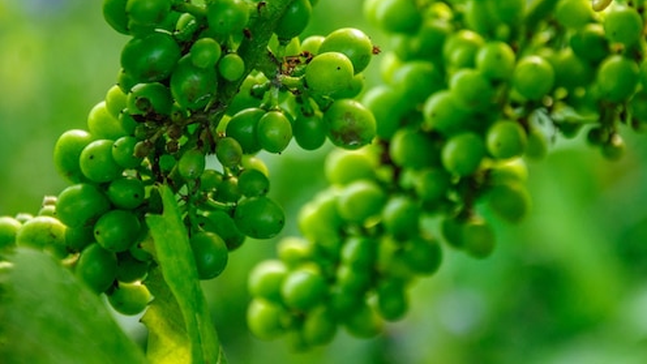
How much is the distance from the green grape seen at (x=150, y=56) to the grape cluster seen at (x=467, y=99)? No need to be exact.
4 in
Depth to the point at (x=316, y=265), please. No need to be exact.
17 in
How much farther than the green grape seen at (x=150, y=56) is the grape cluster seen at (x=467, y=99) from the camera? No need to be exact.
3 in
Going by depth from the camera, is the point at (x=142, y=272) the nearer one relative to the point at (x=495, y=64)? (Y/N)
Y
